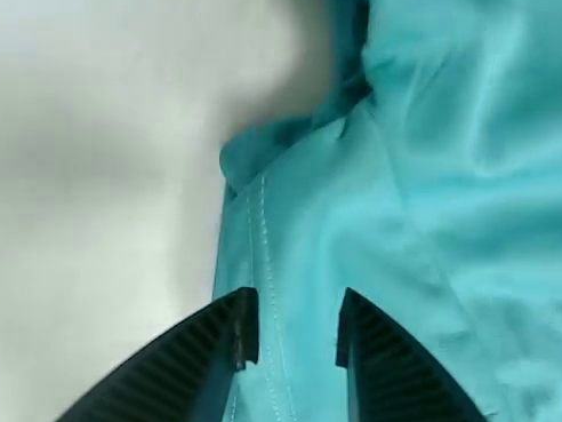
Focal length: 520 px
- What distance separates the surface at (233,45) from the camera? Measure in millimeters. No need to be exact.
= 173
- What is the depth value of the surface at (23,82)? Measure in millimeters. No need to be exact.
= 167
- In the actual world, the surface at (361,49) is how far from the surface at (23,82)? Measure in millimeters. No need to be exact.
= 111
- What's the straight distance from the surface at (233,45) over to the surface at (464,275)? Measure in millimeters. No need to be exact.
= 114
- Distance from camera to the surface at (553,292): does it exceed 90 mm? Yes or no?
= yes
- Is the surface at (464,275) out past 400 mm from the camera? Yes or no?
= no
